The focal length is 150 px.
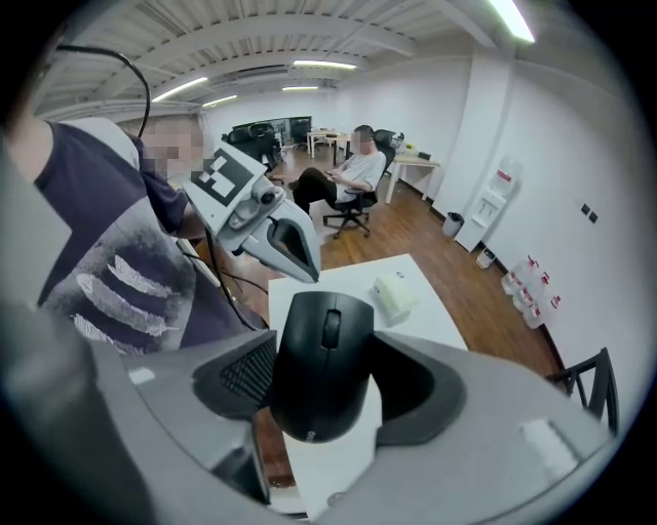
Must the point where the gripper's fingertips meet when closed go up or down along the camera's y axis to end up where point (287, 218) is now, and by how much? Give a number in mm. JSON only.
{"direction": "up", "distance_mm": 102}

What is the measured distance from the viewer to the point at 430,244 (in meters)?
1.914

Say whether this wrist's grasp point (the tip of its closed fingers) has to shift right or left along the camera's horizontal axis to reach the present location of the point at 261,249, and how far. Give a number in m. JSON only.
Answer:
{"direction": "left", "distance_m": 0.068}

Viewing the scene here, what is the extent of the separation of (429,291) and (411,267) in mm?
132

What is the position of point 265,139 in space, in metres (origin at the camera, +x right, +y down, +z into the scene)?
(-1.066, -2.067, 2.255)

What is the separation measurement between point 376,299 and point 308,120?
22.349ft

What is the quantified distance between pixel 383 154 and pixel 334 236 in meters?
1.114

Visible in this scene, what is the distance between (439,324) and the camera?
0.446 meters

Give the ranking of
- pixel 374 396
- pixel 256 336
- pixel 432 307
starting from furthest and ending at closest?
pixel 432 307, pixel 374 396, pixel 256 336

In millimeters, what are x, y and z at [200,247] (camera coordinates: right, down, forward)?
(-1769, -130, 1847)

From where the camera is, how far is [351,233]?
2055 mm

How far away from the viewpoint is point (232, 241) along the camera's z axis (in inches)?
6.31

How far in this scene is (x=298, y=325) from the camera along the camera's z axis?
103mm

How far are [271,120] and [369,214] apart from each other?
18.164 feet

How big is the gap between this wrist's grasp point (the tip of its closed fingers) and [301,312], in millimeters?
17

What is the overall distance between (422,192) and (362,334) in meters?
3.669

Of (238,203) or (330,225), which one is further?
(330,225)

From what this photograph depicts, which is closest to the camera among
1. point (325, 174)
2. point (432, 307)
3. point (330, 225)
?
point (432, 307)

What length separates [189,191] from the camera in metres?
0.118

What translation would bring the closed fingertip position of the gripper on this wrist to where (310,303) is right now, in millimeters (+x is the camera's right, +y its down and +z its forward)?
(-4, -20, 3)

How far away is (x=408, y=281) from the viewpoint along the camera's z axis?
473 millimetres

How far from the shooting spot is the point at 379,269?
0.616 m

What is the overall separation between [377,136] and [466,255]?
1962mm

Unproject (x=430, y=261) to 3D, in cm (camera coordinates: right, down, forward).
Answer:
(129.3, 6.4, 170.2)

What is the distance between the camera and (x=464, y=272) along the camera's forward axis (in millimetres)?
1565

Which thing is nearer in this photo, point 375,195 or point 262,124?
point 375,195
